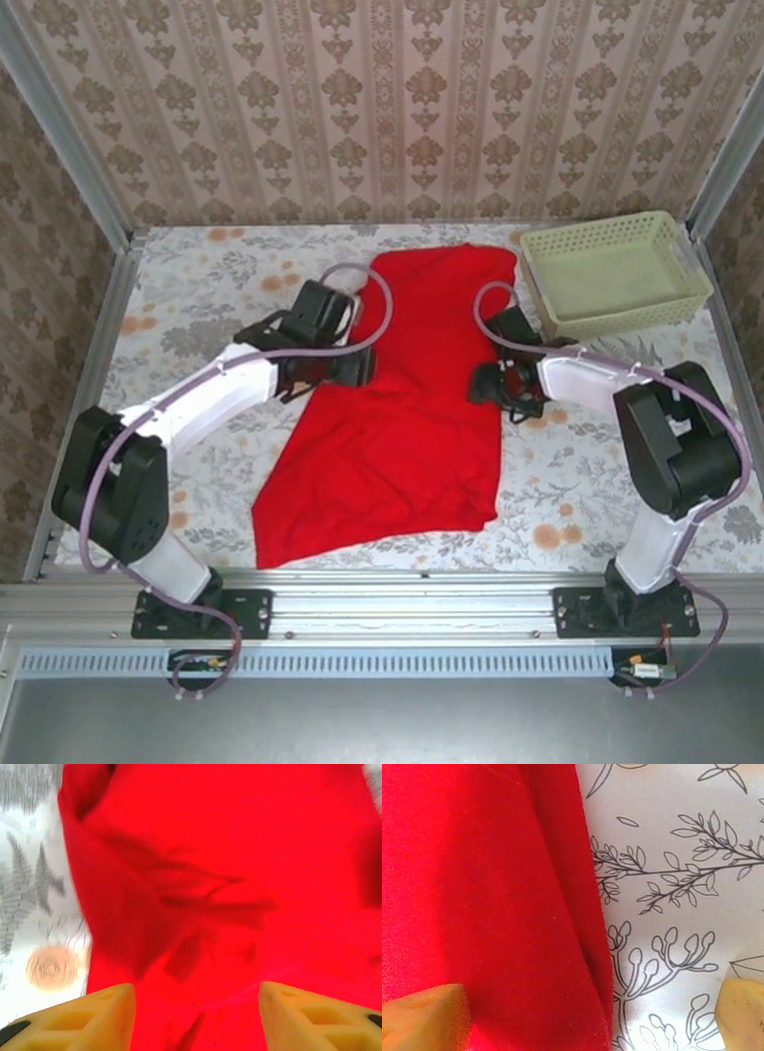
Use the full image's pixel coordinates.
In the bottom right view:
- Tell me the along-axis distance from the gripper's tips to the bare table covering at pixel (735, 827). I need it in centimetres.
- The bare table covering at pixel (735, 827): 1.2 centimetres.
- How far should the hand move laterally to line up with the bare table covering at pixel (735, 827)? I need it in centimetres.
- 3.4 centimetres to the right, approximately.
